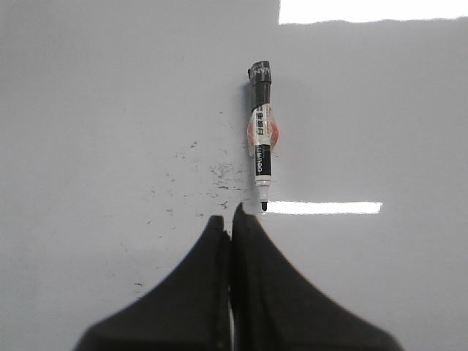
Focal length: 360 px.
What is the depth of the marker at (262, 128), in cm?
32.6
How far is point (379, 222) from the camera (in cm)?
32.9
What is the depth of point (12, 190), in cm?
33.8
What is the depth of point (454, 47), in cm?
36.0
